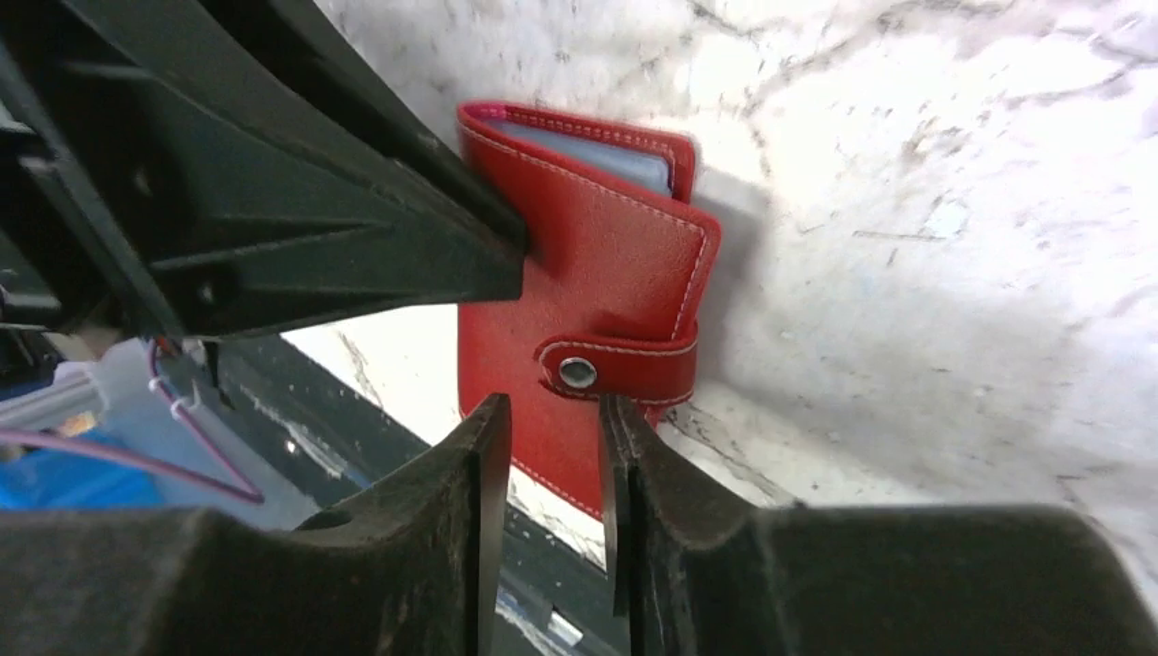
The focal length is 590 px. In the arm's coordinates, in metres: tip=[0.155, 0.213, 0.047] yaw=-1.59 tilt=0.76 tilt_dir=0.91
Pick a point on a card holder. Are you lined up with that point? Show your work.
Card holder: pixel (593, 338)
Spot straight below the gripper: (581, 387)
Offset right in the image ≈ 0.002 m
Offset up in the image ≈ 0.014 m
Image right, in the arm's axes = (cos(yaw), sin(yaw)) = (cos(-1.59), sin(-1.59)) = (-0.019, -1.000)
Image up, in the arm's axes = (-sin(yaw), cos(yaw)) = (1.000, -0.019)
Move = offset right × image right + offset up × image up = 0.002 × (-0.019, -1.000) + 0.014 × (1.000, -0.019) = (0.014, -0.002) m
Target = tip + move = (0.155, 0.213) + (0.014, -0.002) = (0.169, 0.211) m
Length of the move = √(0.014² + (-0.002)²) = 0.014 m
Lined up (within 0.02 m)? 0.014 < 0.02, so yes
